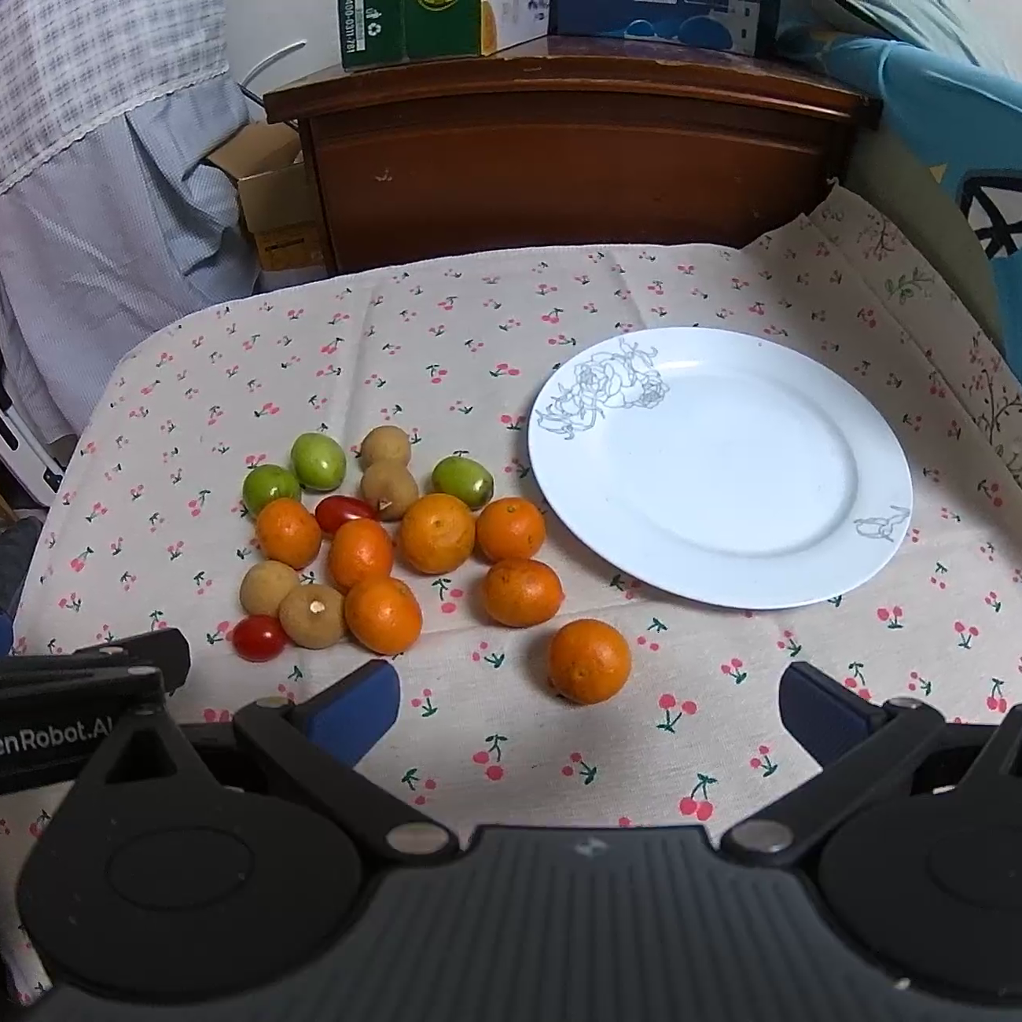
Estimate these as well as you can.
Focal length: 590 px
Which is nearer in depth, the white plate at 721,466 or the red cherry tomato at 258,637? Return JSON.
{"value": "red cherry tomato"}
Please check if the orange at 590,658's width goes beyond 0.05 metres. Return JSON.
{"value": false}
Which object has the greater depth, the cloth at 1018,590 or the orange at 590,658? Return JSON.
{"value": "cloth"}
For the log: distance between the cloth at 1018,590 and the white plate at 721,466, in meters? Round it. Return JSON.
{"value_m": 0.18}
